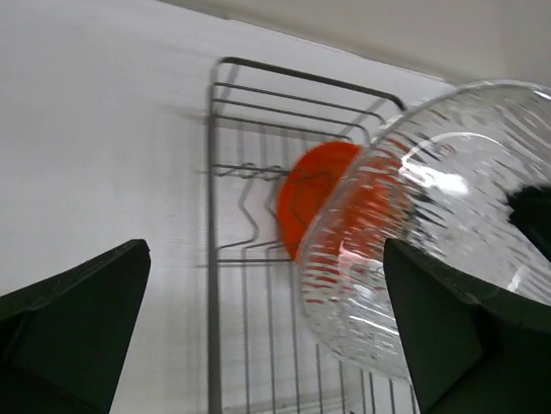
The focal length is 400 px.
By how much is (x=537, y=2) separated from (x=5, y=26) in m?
0.665

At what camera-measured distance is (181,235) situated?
0.442 m

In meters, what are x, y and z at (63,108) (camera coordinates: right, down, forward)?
(-0.223, -0.103, 0.414)

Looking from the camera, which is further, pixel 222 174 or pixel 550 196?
pixel 222 174

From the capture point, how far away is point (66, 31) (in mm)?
432

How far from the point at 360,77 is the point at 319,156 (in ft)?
0.766

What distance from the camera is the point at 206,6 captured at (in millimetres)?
522

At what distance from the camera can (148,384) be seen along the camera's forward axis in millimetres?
395

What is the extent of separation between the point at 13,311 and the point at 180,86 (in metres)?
0.436

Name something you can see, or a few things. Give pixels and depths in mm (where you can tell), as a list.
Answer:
- rack (218, 260): 453 mm
- glass plate (438, 239)
- orange plate (312, 193): 462 mm

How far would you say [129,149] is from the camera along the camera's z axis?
43.6 cm

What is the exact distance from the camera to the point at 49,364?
85 millimetres

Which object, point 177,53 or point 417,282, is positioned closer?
point 417,282

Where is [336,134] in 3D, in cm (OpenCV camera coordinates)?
(8.8, -10.6, 57.2)

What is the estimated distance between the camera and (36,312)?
0.268 feet

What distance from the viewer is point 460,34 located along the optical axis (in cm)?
60.5

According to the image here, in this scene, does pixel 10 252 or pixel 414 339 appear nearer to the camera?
pixel 414 339

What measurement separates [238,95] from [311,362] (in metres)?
0.347
